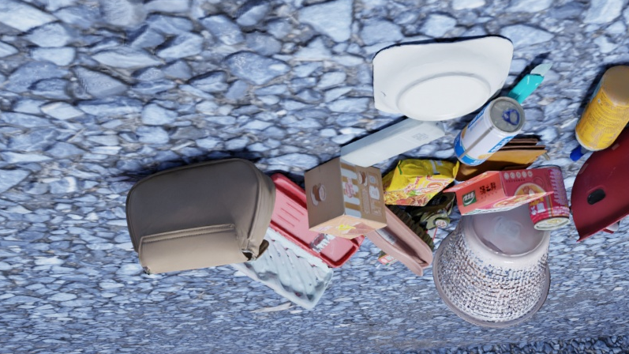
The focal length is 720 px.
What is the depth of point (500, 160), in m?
1.097
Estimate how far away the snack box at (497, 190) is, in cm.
112.7
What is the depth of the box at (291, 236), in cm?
112.0
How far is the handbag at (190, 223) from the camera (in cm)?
100.4
